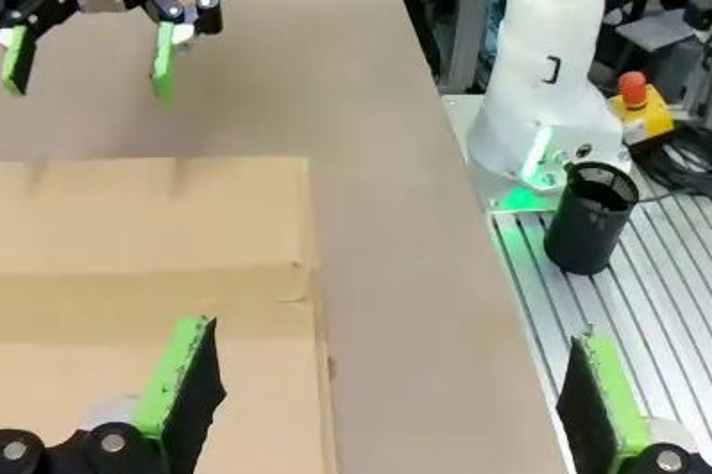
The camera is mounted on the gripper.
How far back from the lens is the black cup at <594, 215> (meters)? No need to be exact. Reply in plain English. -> The depth of the black cup at <594, 215> is 0.64 m.
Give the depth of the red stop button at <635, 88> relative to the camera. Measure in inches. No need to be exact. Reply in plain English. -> Along the camera's viewing axis, the red stop button at <635, 88> is 31 in out.
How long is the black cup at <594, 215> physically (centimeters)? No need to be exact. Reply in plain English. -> The true length of the black cup at <594, 215>, not its pixel size, is 13 cm.
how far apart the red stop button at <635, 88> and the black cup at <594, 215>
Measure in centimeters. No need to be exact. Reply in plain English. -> The actual distance between the red stop button at <635, 88> and the black cup at <594, 215> is close to 25 cm.
